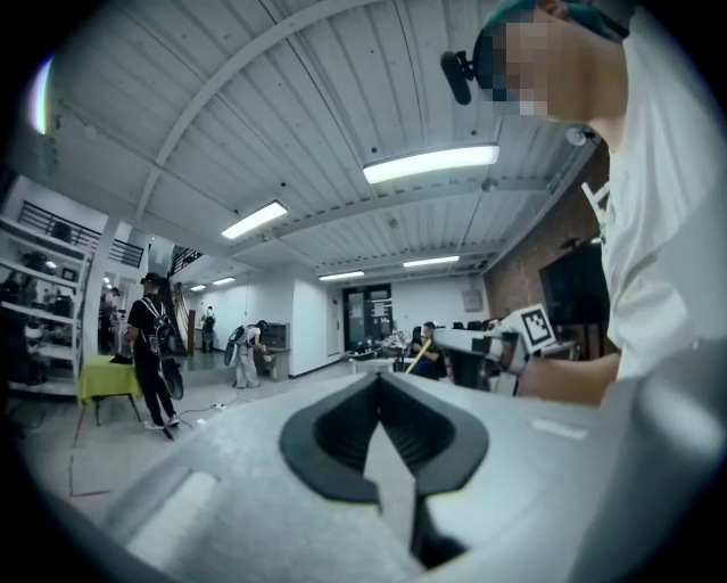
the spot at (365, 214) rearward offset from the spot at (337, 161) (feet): 2.3
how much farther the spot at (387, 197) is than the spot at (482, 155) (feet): 3.7
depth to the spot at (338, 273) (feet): 14.2
